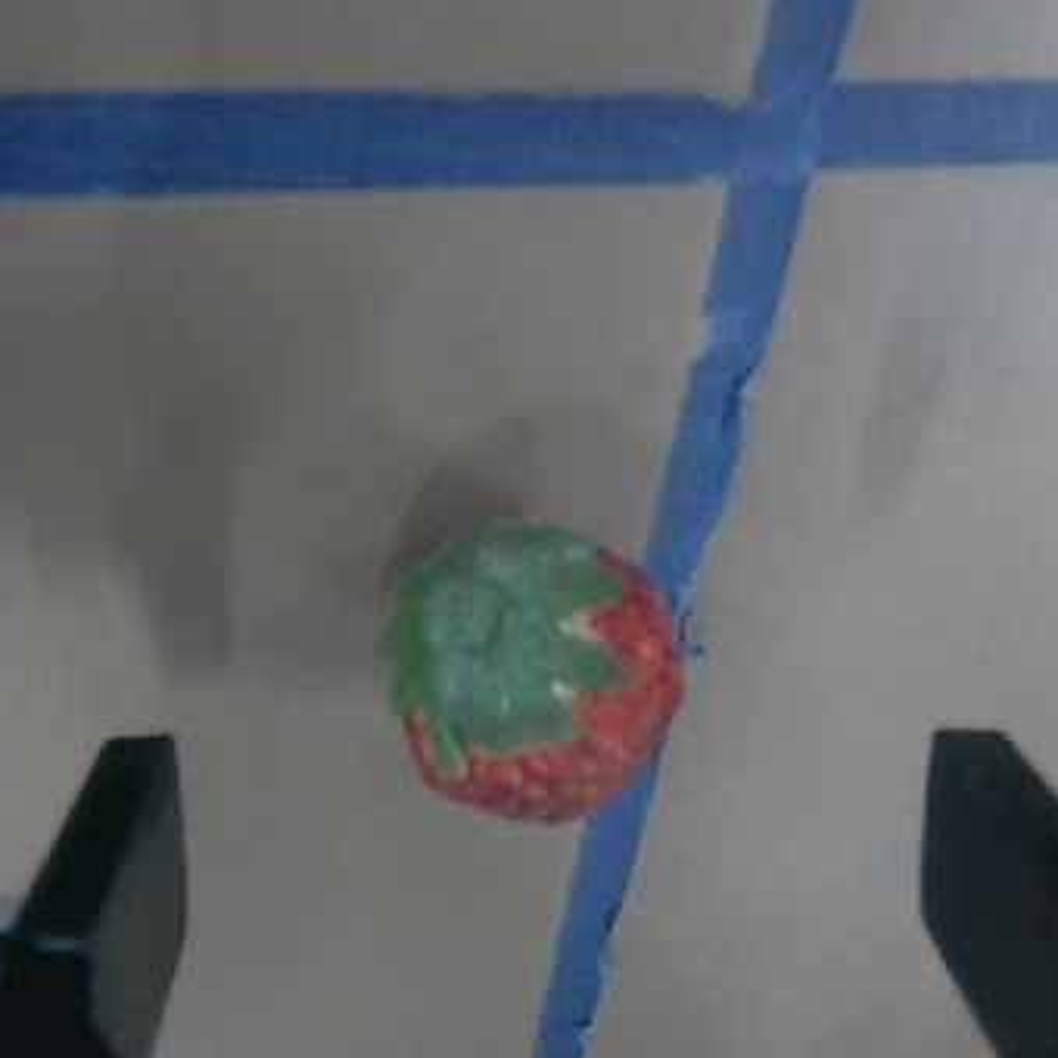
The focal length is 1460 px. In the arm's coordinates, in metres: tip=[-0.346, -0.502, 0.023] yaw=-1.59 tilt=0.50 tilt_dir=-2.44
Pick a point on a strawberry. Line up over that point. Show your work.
Strawberry: at (530, 645)
Spot straight below the gripper: (551, 790)
Offset right in the image ≈ -0.002 m
Offset up in the image ≈ 0.023 m
Image right, in the arm's axes = (cos(yaw), sin(yaw)) = (cos(-1.59), sin(-1.59)) = (-0.019, -1.000)
Image up, in the arm's axes = (-sin(yaw), cos(yaw)) = (1.000, -0.019)
Move = offset right × image right + offset up × image up = -0.002 × (-0.019, -1.000) + 0.023 × (1.000, -0.019) = (0.023, 0.002) m
Target = tip + move = (-0.346, -0.502) + (0.023, 0.002) = (-0.323, -0.500) m
Distance to move = √(0.023² + 0.002²) = 0.023 m
Lined up before moving (within 0.02 m)? 0.023 ≥ 0.02, so no
